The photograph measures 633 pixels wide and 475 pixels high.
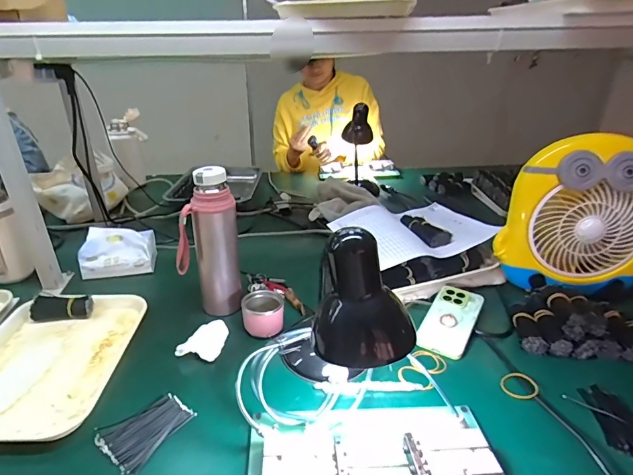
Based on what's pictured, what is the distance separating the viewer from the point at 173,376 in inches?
22.50

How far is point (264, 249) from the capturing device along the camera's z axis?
3.038 ft

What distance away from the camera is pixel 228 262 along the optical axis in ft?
2.251

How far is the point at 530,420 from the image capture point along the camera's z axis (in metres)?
0.520

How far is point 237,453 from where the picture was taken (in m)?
0.468

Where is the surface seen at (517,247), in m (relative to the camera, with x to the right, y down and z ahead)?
(0.370, 0.019, 0.766)

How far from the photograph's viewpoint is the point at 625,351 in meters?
0.623

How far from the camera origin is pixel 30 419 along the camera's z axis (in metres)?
0.491

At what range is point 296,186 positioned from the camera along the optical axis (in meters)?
1.664

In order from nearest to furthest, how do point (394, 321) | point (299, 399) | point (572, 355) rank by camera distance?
point (394, 321)
point (299, 399)
point (572, 355)

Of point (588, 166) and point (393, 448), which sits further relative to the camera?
point (588, 166)

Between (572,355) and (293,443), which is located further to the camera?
(572,355)

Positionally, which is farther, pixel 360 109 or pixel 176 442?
pixel 360 109

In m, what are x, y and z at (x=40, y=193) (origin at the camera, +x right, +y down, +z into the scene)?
(-0.761, -0.121, 1.043)

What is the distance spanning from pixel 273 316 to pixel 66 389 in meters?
0.314

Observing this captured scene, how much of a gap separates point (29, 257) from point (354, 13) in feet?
2.500

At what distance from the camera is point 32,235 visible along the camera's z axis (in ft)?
2.324

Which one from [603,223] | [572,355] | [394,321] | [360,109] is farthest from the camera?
[360,109]

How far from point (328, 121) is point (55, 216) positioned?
1.023 m

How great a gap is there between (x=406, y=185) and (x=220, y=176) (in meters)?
0.916

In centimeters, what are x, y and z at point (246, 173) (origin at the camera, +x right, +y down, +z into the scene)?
(-25.1, -22.7, 139.2)

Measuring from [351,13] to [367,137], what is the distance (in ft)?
2.404

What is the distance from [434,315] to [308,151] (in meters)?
0.950
